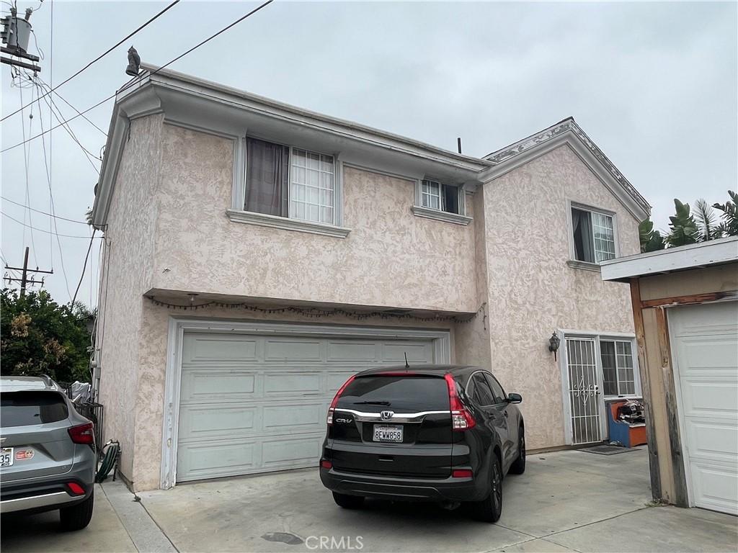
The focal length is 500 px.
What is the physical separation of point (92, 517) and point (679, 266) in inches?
292

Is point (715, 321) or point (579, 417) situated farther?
point (579, 417)

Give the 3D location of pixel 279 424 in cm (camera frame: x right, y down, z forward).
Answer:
(-149, 245, 834)

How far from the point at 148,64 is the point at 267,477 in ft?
20.8

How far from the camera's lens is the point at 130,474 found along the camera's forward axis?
7.08 metres

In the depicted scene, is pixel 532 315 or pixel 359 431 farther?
pixel 532 315

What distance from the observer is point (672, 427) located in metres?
6.14

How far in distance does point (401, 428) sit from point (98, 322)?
935 cm

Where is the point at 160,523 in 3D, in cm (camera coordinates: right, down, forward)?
(-232, 275, 559)

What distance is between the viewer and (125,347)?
802cm

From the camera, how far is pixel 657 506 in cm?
614

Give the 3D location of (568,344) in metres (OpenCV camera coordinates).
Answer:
(4.37, 1.49, 11.04)

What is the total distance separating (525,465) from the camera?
8719mm

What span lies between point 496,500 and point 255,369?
4366 mm

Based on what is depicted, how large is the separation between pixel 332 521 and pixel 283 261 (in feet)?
12.7

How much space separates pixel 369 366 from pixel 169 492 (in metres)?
3.94

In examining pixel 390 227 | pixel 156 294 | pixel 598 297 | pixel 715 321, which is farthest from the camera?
pixel 598 297

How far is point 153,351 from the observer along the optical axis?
23.9 ft

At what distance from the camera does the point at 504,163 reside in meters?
10.6

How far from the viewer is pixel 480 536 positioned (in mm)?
5086

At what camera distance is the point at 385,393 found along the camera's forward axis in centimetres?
537

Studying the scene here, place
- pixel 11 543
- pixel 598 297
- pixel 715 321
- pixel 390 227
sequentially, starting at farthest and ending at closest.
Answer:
pixel 598 297, pixel 390 227, pixel 715 321, pixel 11 543

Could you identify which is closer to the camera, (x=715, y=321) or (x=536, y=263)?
(x=715, y=321)
